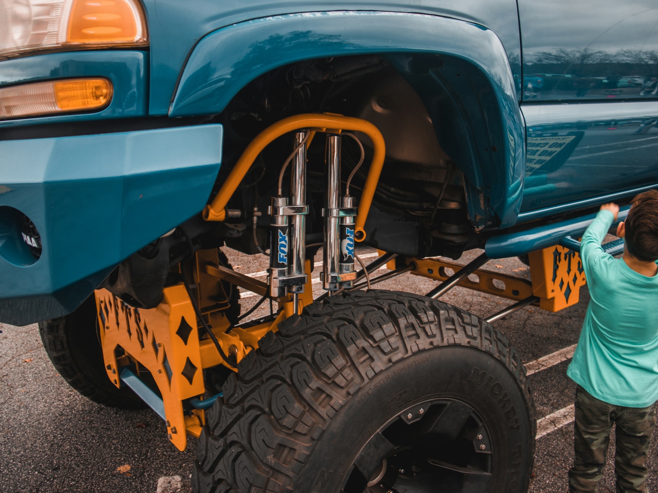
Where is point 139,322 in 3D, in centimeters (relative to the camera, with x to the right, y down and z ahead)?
(-74, 30, 195)

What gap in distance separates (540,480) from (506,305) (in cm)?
230

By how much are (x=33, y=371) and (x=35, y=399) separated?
0.39 m

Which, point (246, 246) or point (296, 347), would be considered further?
point (246, 246)

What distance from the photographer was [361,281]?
375 cm

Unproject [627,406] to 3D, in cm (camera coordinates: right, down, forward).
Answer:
(104, 56, 180)

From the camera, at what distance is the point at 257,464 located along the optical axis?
1251 mm

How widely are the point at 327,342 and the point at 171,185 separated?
1.98 feet

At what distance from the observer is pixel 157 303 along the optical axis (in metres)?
1.74

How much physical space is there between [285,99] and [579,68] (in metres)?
1.03

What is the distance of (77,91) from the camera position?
1.04 m

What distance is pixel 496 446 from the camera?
158 cm

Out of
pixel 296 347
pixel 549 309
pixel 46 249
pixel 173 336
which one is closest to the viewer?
pixel 46 249

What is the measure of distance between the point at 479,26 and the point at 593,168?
0.83 m

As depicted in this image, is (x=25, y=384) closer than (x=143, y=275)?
No

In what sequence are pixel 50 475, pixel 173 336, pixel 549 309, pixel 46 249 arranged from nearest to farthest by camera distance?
pixel 46 249, pixel 173 336, pixel 50 475, pixel 549 309

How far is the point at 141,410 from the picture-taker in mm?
2697

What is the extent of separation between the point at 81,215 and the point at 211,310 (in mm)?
1395

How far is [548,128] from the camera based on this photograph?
1.74m

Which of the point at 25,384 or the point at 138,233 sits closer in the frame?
the point at 138,233

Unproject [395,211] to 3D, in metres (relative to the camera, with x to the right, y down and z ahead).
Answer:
(0.27, -0.15, 2.09)

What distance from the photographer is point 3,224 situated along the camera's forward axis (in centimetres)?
106

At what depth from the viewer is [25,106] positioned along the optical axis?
42.2 inches
